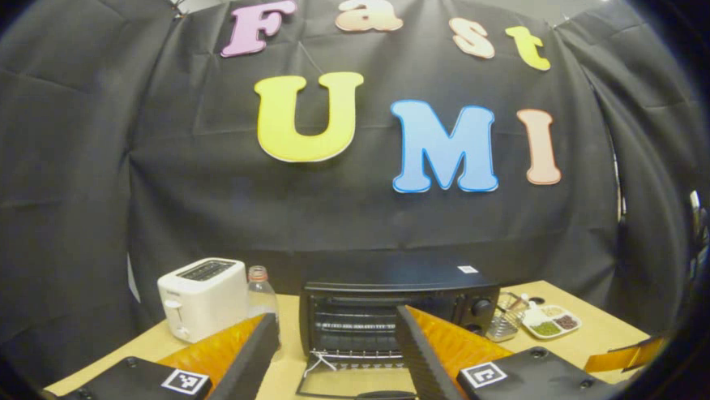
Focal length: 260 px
- In this photo, does the spot at pixel 113,159 lie less than 50 inches from the point the shot was taken from? Answer yes or no.
- Yes
- Which of these is closer to the viewer: the spot at pixel 321,305 or the spot at pixel 488,260?
- The spot at pixel 321,305
- What's the camera's distance to the spot at pixel 463,342?
- 3.8 inches
- What is the distance between the camera and the spot at pixel 310,119?
- 30.2 inches
- depth of the spot at pixel 250,29
- 29.4 inches
- Depth estimate for the spot at pixel 337,35, please.
- 29.7 inches
